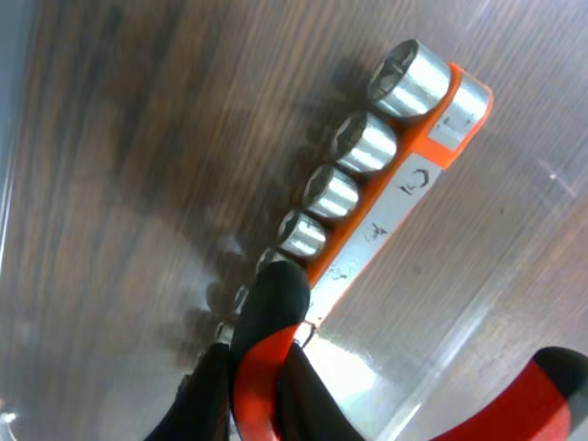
Could you estimate how far pixel [532, 271] is from the camera?
around 6.0 inches

Estimate how far pixel [254, 157] lies from pixel [357, 174] in the physical scene.
around 1.2 inches

Camera-to-pixel [288, 221] range?
around 4.0 inches

Based on this photo, what's the distance between pixel [584, 289] and pixel [532, 271]?
around 1.2 inches

What is the Euclidean distance between pixel [27, 77] and pixel [576, 92]?
around 5.8 inches

Depth to pixel [357, 174], please.
around 3.6 inches

Check whether pixel [254, 157] lies at a greater depth than pixel [584, 289].
no

In terms of depth, which comes first from the camera: pixel [576, 92] or pixel [27, 77]?
pixel [27, 77]

